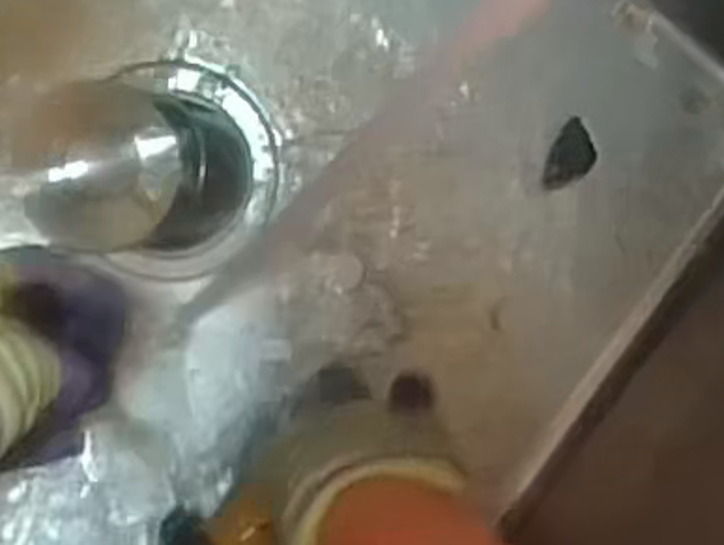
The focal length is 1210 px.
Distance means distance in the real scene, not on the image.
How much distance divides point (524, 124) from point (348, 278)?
125 millimetres

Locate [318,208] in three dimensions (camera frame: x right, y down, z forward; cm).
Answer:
(-2.2, -3.3, 62.8)

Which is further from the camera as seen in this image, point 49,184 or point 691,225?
point 691,225

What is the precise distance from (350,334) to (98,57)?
19.2cm

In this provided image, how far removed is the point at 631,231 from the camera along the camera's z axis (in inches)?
26.19

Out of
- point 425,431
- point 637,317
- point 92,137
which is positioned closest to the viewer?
point 425,431

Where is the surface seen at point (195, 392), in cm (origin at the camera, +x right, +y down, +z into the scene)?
(-8.4, 6.0, 61.1)

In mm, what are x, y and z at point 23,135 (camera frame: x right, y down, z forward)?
(-169, -68, 589)

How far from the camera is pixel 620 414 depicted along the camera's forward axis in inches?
24.45

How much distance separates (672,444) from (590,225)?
13.7cm

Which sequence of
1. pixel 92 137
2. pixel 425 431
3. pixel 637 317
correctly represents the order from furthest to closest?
pixel 637 317 → pixel 92 137 → pixel 425 431

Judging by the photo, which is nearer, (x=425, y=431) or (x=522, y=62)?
(x=425, y=431)

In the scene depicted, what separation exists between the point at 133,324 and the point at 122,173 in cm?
7.7

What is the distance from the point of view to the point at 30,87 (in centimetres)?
59.2

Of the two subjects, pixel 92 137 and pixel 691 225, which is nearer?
pixel 92 137

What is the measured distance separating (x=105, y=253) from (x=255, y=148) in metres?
0.093

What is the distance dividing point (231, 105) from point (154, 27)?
5.6cm

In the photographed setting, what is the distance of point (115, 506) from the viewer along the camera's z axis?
1.967ft

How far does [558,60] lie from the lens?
2.143 ft

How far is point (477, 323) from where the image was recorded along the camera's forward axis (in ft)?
2.123

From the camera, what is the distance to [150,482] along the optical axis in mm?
604

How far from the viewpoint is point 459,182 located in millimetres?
648

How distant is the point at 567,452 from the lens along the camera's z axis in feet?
2.077
